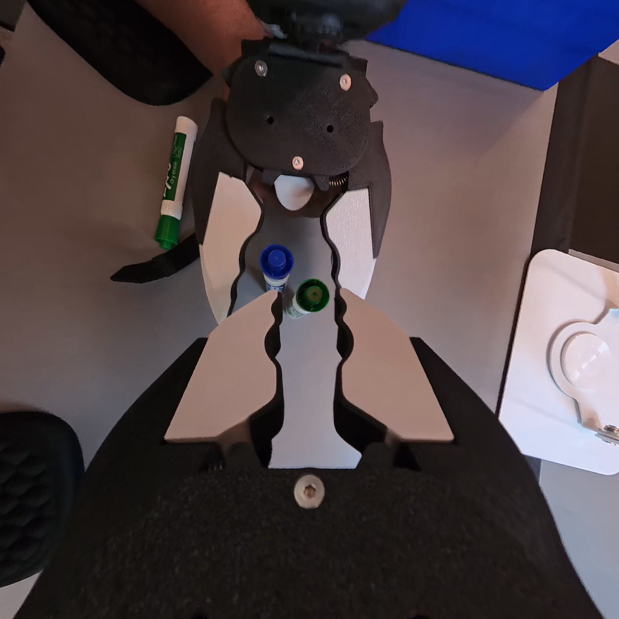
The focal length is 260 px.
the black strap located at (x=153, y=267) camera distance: 9 inches.
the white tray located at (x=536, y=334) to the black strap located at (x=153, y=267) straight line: 16 inches.
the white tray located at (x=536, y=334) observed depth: 11 inches.
